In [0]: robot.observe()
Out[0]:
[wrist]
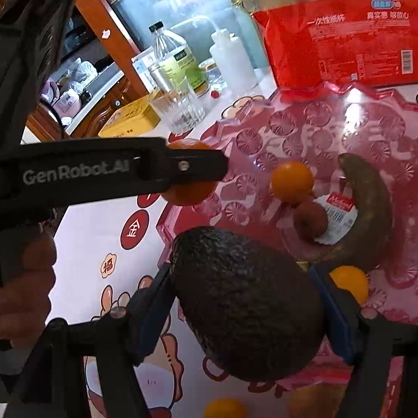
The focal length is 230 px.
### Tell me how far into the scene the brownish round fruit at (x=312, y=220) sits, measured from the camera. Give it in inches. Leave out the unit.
7.4

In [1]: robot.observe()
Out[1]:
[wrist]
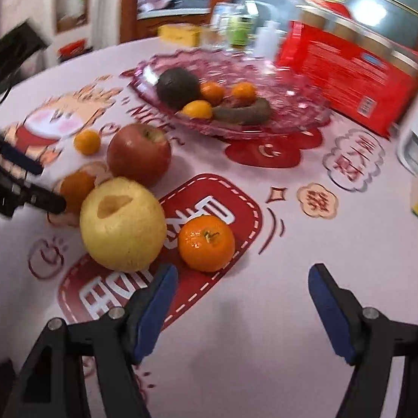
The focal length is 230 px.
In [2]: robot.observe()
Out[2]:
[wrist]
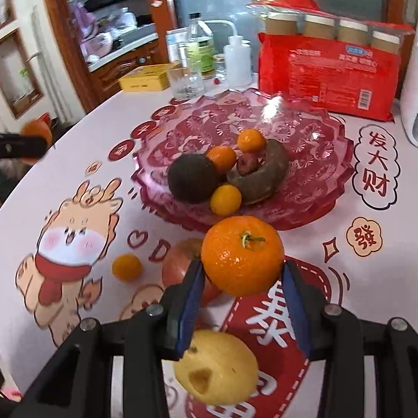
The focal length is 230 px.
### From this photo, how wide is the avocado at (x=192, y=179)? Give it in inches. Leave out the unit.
2.2

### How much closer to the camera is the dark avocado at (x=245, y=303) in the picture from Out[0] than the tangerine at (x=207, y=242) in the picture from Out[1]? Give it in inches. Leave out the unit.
3.5

